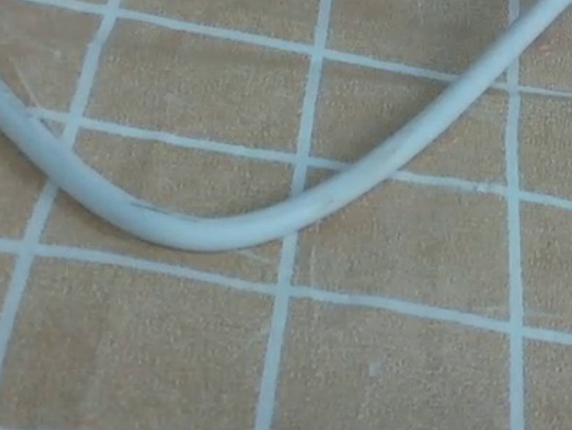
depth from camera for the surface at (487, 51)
29.2 cm
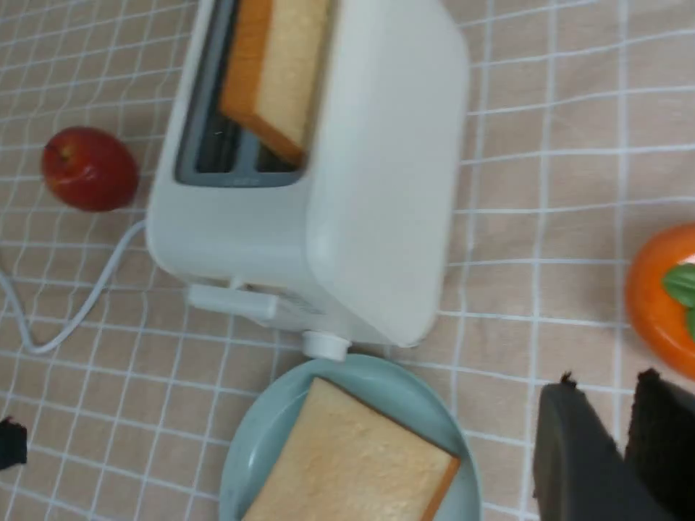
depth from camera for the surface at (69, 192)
59.7 cm
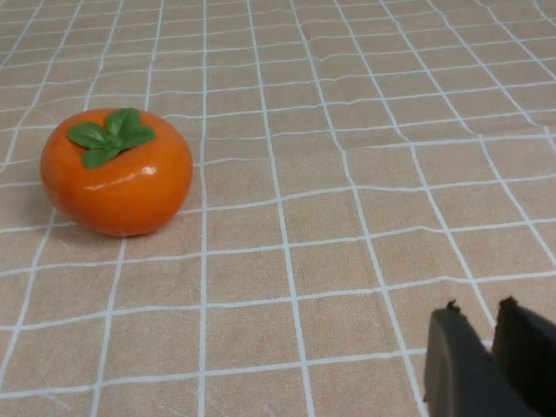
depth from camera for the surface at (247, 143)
39.0 cm
